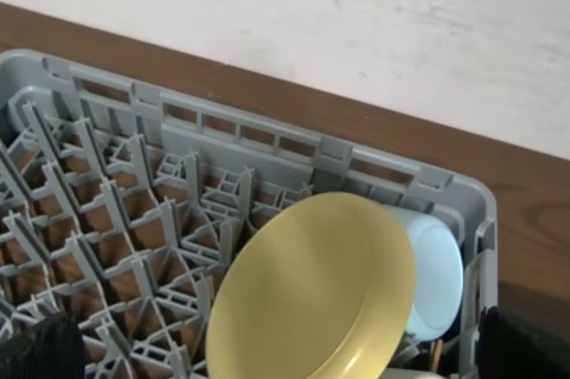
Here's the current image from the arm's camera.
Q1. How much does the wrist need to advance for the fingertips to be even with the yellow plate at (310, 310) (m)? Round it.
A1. 0.16 m

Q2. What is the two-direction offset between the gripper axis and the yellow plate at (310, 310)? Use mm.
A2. right by 24 mm; down by 138 mm

